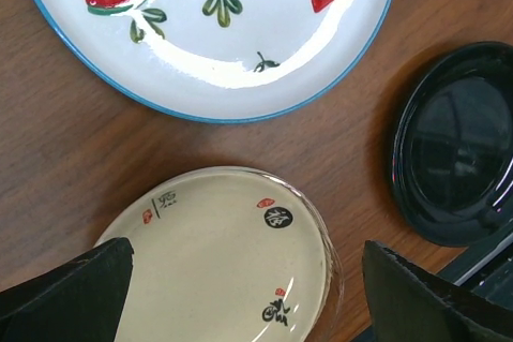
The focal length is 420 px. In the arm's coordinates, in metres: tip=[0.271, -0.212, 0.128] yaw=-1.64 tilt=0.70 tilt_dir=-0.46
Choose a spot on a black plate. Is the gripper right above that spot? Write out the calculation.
Black plate: pixel (472, 142)
Spot straight below the gripper: (203, 190)
Gap right in the image: about 0.210 m
Gap up in the image: about 0.018 m
Image right, in the arm's axes = (cos(yaw), sin(yaw)) = (cos(-1.64), sin(-1.64)) = (-0.069, -0.998)
Image up, in the arm's axes = (-sin(yaw), cos(yaw)) = (0.998, -0.069)
Move = gap right * image right + gap up * image up = 0.210 * (-0.069, -0.998) + 0.018 * (0.998, -0.069) = (0.003, -0.211) m
New position = tip + move = (0.271, -0.212) + (0.003, -0.211) = (0.274, -0.423) m
Length of the move = sqrt(0.003^2 + (-0.211)^2) = 0.211 m
Lined up (within 0.02 m)? 0.211 >= 0.02, so no
